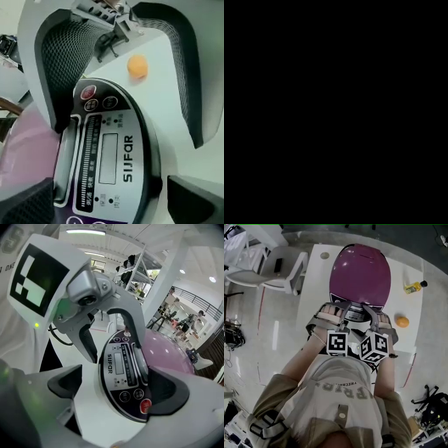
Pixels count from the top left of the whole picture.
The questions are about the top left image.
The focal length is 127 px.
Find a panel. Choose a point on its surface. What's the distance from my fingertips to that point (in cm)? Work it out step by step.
Where the fingertips would meet: pixel (117, 174), depth ≈ 11.0 cm
Panel: pixel (107, 166), depth ≈ 9.2 cm
Ahead = object depth - fingertip depth = 9.2 - 11.0 = -1.8 cm
Right of the fingertips ≈ -0.9 cm
Down from the fingertips ≈ -1.5 cm
Total distance = √(ahead² + right² + down²) = √((-1.8)² + (-0.9)² + (-1.5)²) = 2.5 cm
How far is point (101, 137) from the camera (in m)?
0.106
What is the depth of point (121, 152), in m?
0.095
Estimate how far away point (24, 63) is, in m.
0.094
